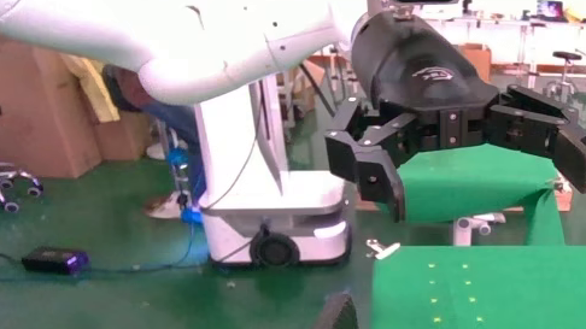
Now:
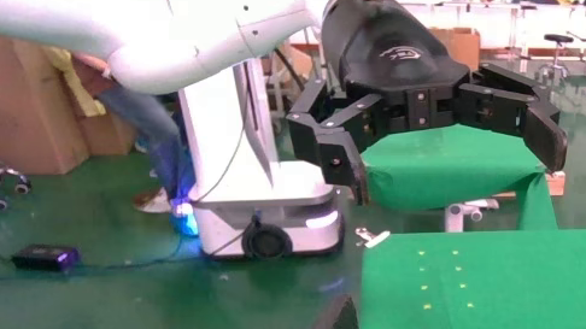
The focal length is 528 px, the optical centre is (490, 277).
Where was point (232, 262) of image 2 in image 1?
[239, 269]
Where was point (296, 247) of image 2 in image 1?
[303, 256]
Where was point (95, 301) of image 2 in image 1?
[103, 305]
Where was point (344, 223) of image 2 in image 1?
[351, 233]
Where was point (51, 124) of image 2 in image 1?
[65, 129]
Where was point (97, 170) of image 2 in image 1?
[108, 175]
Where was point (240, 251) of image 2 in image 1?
[248, 258]
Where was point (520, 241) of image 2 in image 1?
[529, 256]
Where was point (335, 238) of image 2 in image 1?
[343, 248]
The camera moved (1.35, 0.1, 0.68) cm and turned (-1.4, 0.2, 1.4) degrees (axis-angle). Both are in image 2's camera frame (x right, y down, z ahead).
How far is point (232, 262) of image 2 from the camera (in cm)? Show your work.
Match in image 1: (239, 269)
Lens distortion: small
With the camera's turn undone = (239, 269) rotated by (1.4, -0.2, -1.4) degrees = (236, 262)
Shift in x = 236 - 232 = 4 px, too small to triangulate
Estimated depth ≈ 198.5 cm
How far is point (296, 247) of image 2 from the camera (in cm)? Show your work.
Match in image 1: (303, 256)
Lens distortion: small
With the camera's turn undone = (303, 256) rotated by (1.4, -0.2, -1.4) degrees = (300, 248)
Shift in x = 300 - 296 = 4 px, too small to triangulate
Estimated depth ≈ 202.5 cm
